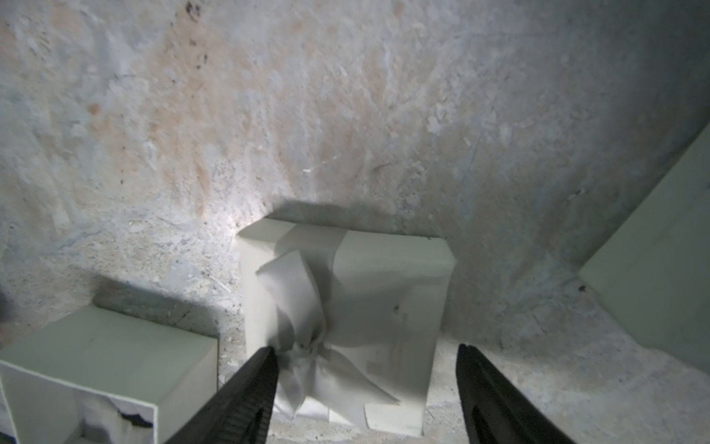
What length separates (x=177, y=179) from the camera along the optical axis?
4.06 inches

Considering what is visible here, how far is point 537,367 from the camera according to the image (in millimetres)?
105

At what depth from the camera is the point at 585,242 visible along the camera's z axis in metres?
0.089

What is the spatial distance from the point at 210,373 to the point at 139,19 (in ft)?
0.461

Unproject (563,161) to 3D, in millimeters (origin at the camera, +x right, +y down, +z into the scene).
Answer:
(68, -18, 84)

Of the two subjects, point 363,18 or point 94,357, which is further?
point 94,357

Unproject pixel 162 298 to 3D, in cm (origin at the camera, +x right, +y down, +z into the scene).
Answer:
(-9.7, 3.6, 12.1)

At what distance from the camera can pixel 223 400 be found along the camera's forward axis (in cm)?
6.7

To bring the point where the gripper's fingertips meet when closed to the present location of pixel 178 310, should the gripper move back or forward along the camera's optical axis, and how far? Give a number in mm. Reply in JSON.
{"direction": "forward", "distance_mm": 27}

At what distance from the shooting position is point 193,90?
0.093 meters

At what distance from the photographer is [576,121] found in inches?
3.16

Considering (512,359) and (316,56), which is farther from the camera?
(512,359)

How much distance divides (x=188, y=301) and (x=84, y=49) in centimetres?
10.2

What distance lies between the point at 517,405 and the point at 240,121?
121 millimetres

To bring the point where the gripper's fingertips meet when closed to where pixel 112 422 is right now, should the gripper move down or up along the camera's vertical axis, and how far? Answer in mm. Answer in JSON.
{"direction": "down", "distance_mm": 47}

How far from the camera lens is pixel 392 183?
0.093m

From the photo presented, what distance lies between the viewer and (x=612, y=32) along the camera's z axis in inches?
2.89

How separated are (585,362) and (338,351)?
10.1 centimetres

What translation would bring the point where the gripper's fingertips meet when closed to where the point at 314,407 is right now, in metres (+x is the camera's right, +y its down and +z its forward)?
(-0.019, 0.019, 0.004)

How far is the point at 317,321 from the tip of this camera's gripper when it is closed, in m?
0.027

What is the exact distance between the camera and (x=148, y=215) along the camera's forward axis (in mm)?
109

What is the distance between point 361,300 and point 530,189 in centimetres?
6.9

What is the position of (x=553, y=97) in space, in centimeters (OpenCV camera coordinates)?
(6.1, -3.6, 7.9)
